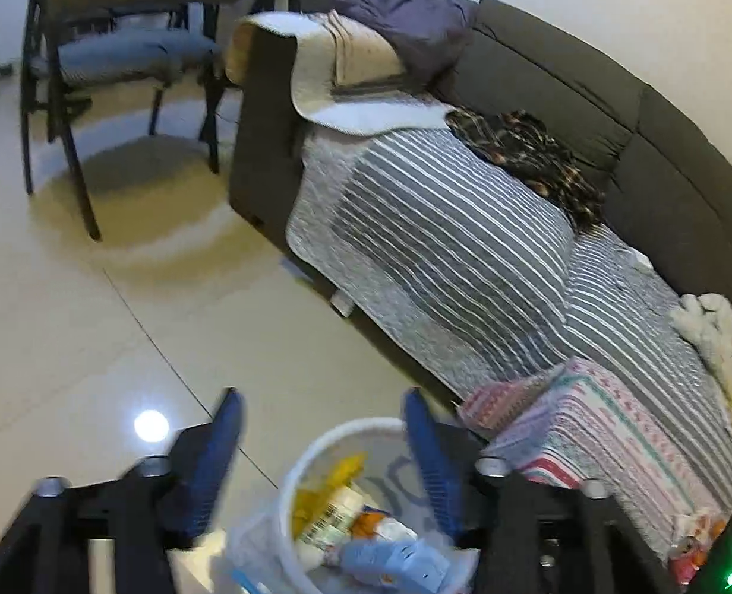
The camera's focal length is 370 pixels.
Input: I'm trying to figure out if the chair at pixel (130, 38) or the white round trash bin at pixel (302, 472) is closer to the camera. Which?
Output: white round trash bin
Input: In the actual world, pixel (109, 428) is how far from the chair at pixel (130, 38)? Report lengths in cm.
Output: 88.5
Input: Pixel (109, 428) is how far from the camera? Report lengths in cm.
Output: 46.7
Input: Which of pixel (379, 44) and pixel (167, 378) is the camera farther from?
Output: pixel (379, 44)
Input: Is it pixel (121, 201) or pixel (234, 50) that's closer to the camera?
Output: pixel (234, 50)
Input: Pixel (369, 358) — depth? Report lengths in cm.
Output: 74.0
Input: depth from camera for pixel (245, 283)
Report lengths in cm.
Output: 76.5
